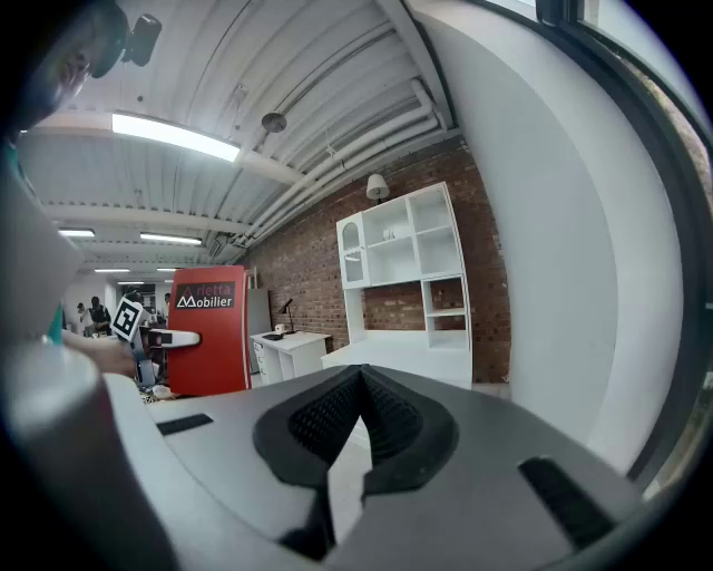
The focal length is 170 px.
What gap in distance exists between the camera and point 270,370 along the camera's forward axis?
6.714 ft

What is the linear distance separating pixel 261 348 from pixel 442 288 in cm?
239.7

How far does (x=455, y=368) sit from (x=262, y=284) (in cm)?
355.6

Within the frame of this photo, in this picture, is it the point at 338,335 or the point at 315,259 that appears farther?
the point at 315,259

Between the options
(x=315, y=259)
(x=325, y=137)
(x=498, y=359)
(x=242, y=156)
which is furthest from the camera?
(x=315, y=259)

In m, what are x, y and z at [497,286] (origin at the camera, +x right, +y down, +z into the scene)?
(1.045, 0.000, 1.063)

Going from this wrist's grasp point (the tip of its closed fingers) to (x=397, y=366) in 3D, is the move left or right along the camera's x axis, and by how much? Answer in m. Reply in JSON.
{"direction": "right", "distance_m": 0.234}

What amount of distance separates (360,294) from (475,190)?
1.416 m

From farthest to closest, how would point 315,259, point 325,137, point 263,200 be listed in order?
point 263,200, point 315,259, point 325,137

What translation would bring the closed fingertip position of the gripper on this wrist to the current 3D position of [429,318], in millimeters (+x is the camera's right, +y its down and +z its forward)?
(506, 177, 1027)

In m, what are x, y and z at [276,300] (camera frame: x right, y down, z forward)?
(-1.495, 0.263, 2.864)

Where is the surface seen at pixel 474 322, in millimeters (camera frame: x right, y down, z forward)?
(909, 291, 1167)

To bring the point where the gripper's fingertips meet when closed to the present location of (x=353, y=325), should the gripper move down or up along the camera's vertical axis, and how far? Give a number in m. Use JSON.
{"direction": "down", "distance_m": 0.316}

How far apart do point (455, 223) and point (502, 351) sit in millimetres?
1046

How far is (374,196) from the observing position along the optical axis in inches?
58.01

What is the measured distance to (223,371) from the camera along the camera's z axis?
9.48 inches

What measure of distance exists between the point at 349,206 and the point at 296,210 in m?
0.885

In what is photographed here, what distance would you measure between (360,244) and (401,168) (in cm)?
93.0

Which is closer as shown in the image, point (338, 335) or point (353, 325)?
point (353, 325)

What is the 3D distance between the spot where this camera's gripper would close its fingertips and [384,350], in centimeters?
122.8

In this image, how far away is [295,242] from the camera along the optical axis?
8.147 feet

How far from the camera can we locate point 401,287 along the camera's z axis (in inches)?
60.17

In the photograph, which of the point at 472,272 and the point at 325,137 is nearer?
the point at 472,272

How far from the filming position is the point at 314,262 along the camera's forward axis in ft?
7.276

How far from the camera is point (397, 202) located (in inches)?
48.53

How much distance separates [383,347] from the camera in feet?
4.293

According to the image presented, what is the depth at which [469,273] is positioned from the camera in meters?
1.183
